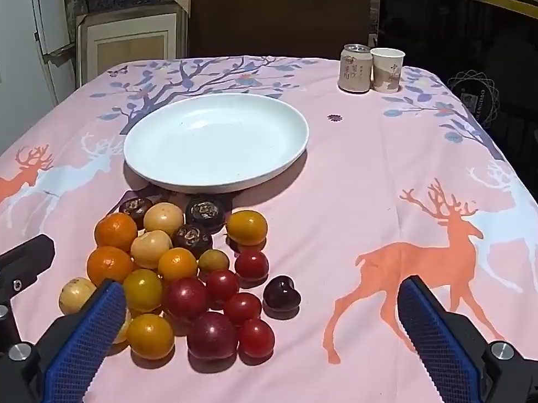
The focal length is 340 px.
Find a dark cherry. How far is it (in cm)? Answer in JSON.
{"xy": [281, 295], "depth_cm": 26.8}
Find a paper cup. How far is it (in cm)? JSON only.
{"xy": [385, 59], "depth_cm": 60.8}
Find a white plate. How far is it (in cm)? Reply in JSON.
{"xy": [217, 141], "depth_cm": 49.3}
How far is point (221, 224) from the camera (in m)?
0.36
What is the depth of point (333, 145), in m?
0.49
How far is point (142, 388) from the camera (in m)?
0.21
